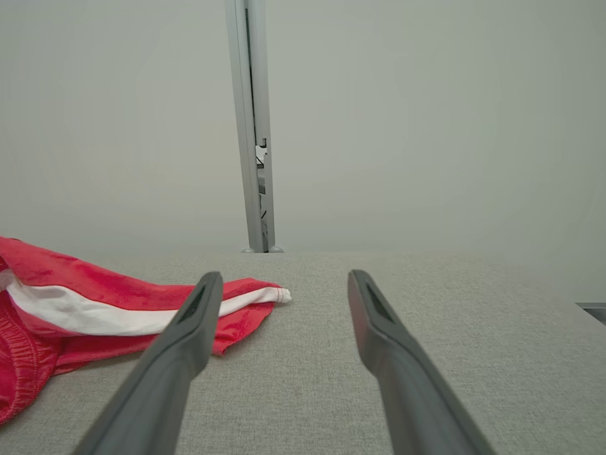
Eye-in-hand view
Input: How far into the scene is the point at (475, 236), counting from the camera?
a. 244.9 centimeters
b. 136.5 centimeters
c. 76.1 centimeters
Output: c
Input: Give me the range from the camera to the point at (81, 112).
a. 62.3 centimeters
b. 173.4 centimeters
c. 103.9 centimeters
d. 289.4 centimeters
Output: a
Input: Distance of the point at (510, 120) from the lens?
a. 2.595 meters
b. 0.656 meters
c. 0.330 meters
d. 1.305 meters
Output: b
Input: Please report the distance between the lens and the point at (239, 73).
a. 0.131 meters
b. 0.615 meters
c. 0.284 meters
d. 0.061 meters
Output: b
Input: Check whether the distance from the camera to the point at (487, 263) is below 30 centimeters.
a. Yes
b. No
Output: b
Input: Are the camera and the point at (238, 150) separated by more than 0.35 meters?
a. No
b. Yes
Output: b
